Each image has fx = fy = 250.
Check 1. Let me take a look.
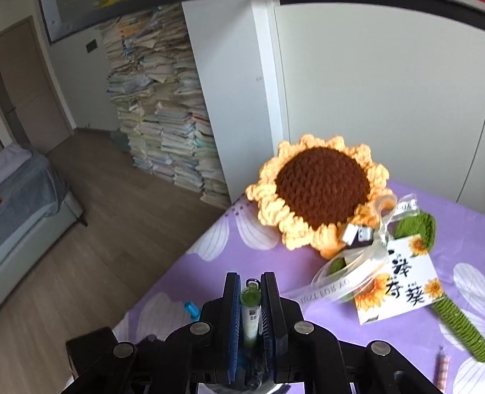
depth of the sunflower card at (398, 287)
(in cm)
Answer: 22.5
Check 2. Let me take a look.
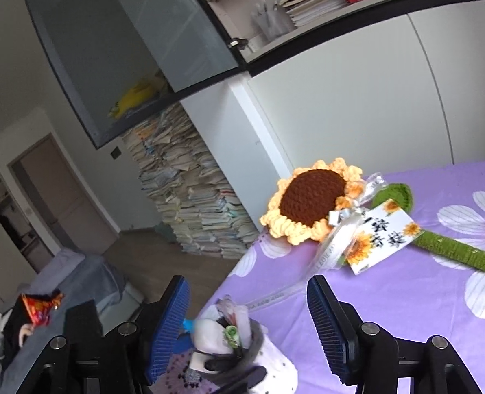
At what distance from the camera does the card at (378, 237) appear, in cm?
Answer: 30.3
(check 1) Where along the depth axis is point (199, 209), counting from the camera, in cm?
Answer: 122.4
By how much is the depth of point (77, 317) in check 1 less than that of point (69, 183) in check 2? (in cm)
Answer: 246.0
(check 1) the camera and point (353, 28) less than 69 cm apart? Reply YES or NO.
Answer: YES
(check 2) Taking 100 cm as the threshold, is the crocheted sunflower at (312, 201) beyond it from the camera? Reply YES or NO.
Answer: NO
